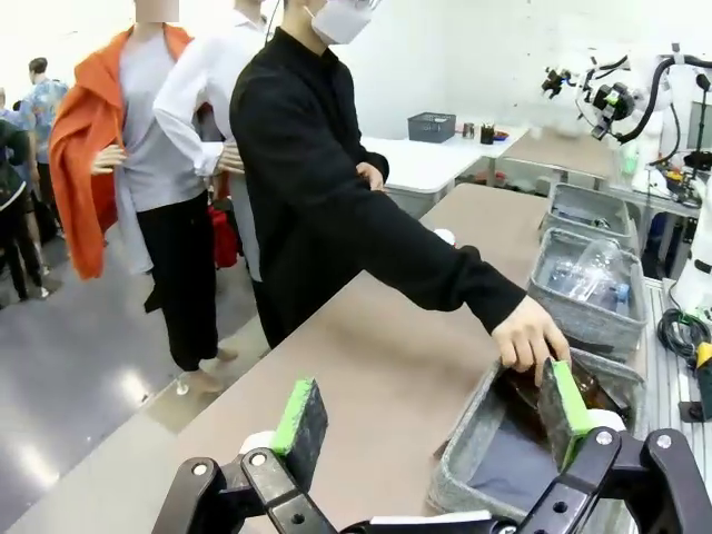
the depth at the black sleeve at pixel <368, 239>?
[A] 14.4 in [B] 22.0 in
[B] 22.0 in
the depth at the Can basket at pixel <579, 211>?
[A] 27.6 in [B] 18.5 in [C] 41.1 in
[C] 41.1 in
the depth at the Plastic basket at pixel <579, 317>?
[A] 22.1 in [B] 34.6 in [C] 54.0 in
[A] 22.1 in
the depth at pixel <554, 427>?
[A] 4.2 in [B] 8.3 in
[A] 4.2 in
